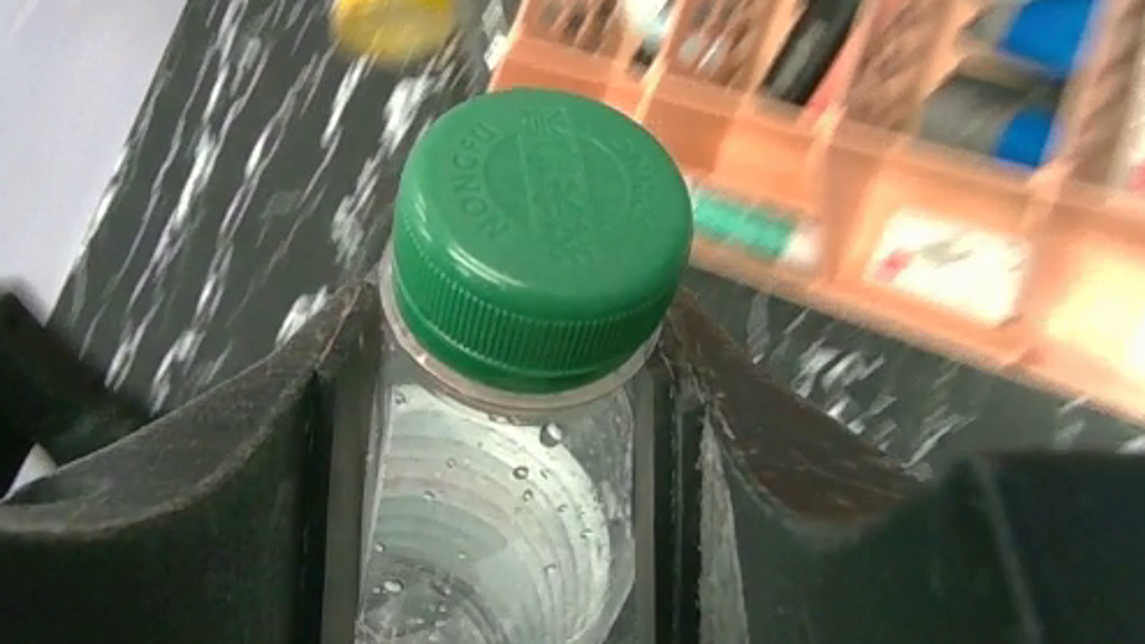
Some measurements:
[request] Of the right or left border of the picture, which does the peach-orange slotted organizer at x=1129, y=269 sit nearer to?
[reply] Right
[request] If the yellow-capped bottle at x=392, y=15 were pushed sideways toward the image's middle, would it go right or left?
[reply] Right
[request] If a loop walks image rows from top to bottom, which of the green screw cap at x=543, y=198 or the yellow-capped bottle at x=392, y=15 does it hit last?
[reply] The green screw cap
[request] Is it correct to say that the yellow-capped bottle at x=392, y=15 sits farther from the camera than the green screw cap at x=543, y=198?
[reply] Yes
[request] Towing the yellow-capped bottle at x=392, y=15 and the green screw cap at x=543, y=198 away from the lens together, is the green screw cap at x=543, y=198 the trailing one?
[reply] Yes
